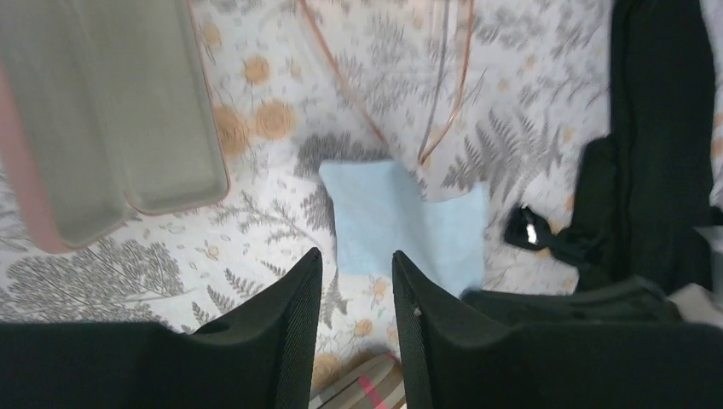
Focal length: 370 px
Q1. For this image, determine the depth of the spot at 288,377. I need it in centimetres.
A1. 8.0 centimetres or so.

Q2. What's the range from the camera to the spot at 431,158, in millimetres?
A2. Approximately 348 millimetres.

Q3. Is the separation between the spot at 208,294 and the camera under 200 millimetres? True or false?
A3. false

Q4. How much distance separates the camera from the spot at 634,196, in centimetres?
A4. Approximately 43.2 centimetres.

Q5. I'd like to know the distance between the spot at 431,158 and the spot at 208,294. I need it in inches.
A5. Close to 9.1 inches.

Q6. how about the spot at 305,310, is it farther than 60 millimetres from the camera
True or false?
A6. true

